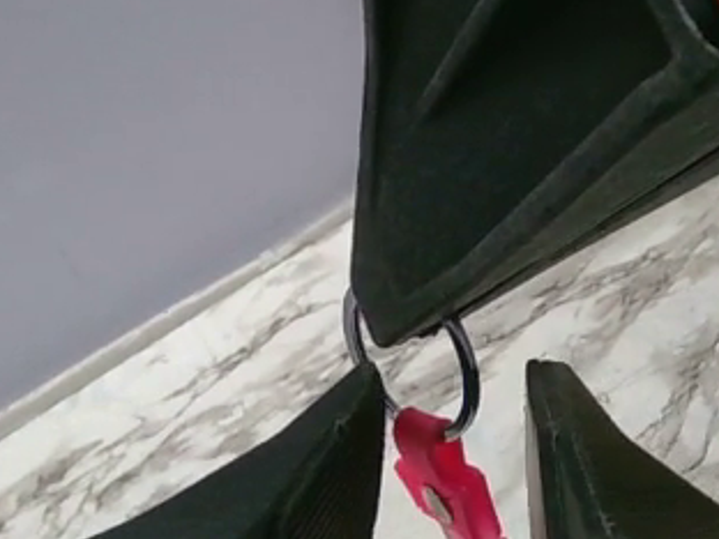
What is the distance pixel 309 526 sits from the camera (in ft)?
0.28

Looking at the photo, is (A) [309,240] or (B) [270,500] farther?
(A) [309,240]

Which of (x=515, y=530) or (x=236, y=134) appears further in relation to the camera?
(x=236, y=134)

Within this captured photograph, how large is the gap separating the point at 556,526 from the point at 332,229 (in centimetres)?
55.4

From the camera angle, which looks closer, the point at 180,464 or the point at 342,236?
the point at 180,464

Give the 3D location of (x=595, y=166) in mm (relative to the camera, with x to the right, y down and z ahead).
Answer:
(23, -10, 84)

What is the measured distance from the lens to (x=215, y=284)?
0.64 meters

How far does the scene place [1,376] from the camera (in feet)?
2.07

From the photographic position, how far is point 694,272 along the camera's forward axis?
0.43 meters

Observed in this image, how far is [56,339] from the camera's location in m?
0.64

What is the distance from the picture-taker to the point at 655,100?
0.240 ft

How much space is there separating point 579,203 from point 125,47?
53.6 cm

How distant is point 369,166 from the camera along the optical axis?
0.13 metres

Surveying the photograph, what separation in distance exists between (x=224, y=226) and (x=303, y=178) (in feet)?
0.21

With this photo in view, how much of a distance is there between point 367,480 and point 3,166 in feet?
1.71

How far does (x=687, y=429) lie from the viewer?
0.35m

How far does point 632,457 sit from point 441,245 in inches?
1.50

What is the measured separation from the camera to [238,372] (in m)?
0.54

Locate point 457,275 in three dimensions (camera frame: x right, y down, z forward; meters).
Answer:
(0.013, 0.001, 0.117)

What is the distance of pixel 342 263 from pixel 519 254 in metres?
0.48

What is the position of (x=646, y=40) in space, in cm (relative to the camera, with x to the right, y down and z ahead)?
(2.8, -2.2, 8.4)

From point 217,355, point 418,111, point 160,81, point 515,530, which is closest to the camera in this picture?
point 418,111

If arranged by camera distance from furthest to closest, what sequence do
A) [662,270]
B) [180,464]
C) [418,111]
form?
1. [180,464]
2. [662,270]
3. [418,111]
